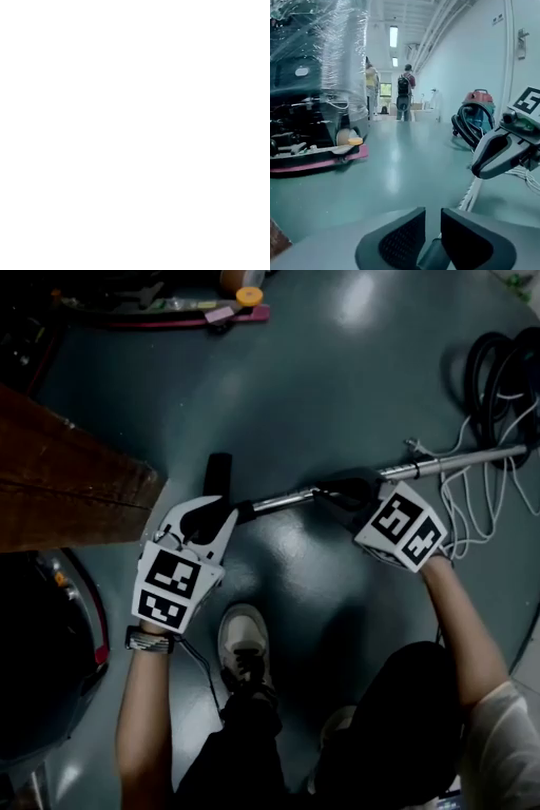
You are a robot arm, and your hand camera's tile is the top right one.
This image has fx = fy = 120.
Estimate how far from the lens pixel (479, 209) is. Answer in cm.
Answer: 24.6cm
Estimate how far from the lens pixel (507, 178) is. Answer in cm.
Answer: 36.1cm
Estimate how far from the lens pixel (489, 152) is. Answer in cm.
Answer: 20.2cm
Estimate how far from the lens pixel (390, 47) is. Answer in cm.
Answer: 406.1cm
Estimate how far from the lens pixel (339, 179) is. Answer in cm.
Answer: 41.8cm
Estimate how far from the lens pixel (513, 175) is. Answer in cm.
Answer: 36.8cm
